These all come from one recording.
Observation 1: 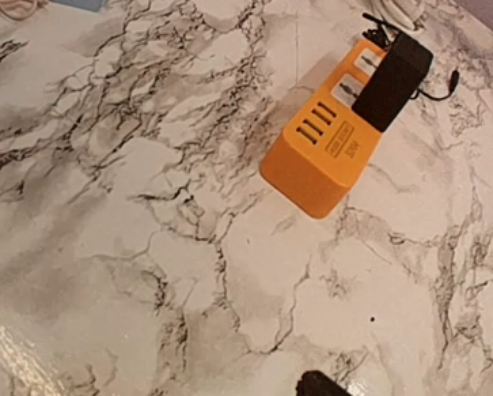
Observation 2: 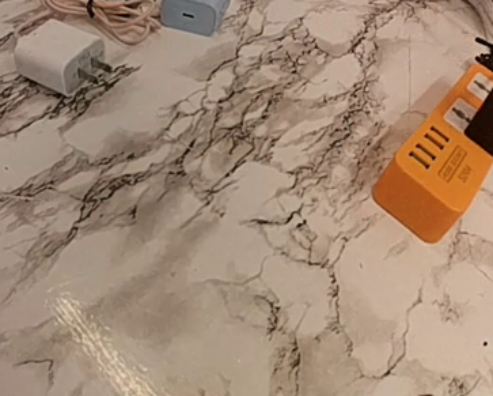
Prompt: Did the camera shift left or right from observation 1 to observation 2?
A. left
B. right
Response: A

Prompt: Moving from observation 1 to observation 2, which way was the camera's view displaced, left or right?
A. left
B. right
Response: A

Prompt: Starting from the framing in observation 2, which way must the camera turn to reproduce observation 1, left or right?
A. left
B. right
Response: B

